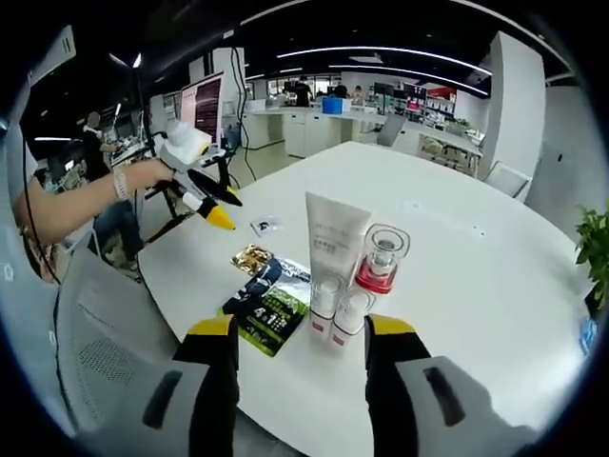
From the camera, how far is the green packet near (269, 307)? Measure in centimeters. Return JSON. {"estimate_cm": 27.6}
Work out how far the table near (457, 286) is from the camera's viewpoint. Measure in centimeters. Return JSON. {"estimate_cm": 27.8}
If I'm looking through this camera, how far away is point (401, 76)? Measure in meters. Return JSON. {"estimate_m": 3.884}
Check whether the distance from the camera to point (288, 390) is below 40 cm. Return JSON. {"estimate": true}
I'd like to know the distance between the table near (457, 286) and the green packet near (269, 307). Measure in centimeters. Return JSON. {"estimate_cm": 33.4}
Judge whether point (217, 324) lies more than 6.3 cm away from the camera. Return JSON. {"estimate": true}
